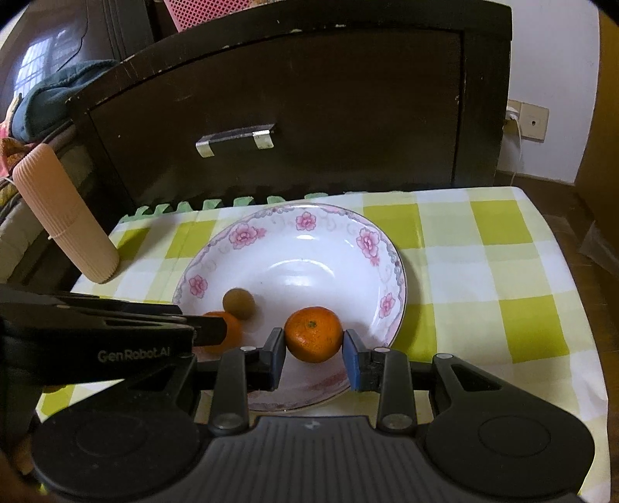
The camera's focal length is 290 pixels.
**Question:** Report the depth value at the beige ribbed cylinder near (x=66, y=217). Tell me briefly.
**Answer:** That's 22.6 cm.

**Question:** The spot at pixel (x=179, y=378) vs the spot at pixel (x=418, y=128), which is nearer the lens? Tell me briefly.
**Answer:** It looks like the spot at pixel (x=179, y=378) is nearer.

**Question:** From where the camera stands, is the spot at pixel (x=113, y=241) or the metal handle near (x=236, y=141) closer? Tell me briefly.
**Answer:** Looks like the metal handle near (x=236, y=141).

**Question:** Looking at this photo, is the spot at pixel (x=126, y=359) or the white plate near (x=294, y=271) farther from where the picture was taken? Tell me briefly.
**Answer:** That would be the white plate near (x=294, y=271).

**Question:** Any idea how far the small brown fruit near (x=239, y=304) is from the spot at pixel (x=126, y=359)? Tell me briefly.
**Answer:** That's roughly 13.5 cm.

